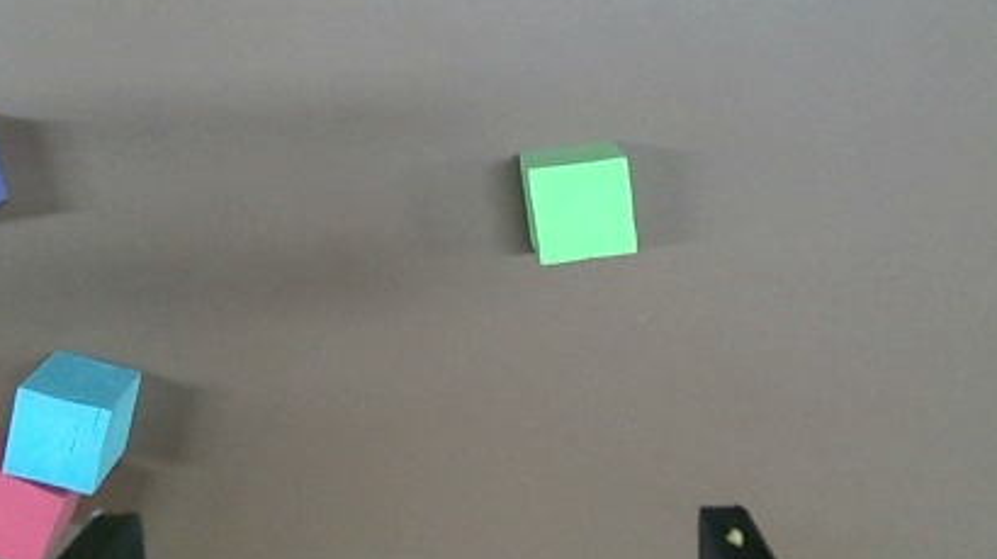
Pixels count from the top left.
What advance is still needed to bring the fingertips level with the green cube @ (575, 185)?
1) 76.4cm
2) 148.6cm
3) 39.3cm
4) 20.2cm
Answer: 3
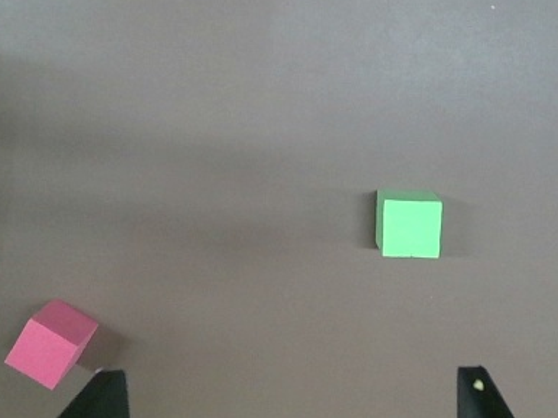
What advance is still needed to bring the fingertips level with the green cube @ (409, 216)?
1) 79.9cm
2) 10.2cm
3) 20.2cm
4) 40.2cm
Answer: 4
